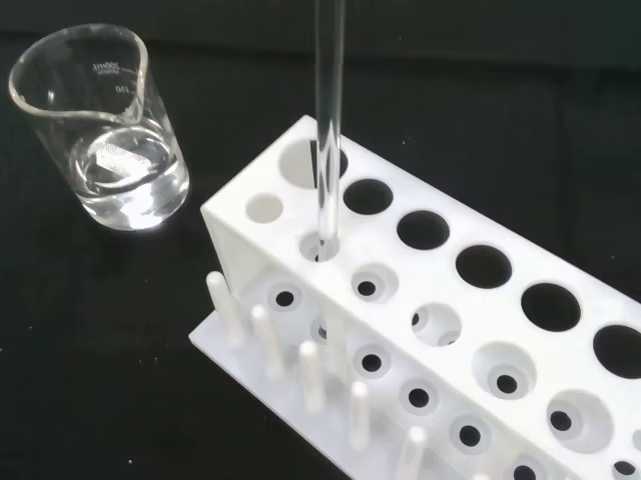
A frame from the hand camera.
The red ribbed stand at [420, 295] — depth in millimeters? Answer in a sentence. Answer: I can't spot any red ribbed stand.
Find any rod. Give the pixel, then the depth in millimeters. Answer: [328, 120], 193 mm
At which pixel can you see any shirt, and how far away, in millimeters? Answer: The camera can't see the shirt from here.
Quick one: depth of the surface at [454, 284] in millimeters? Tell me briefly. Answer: Approximately 235 mm.
